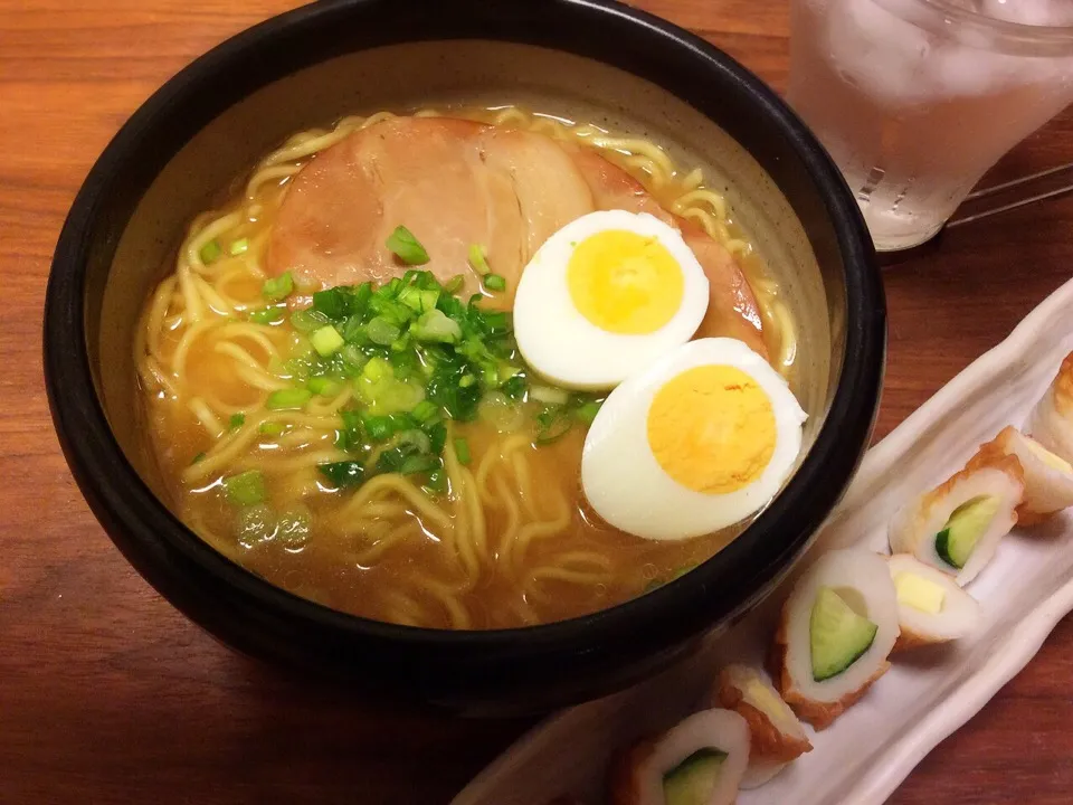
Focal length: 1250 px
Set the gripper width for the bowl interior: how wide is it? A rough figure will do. ~16 centimeters.
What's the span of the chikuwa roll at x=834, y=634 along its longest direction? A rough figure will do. ~4 centimeters.
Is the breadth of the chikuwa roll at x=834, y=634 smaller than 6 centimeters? Yes.
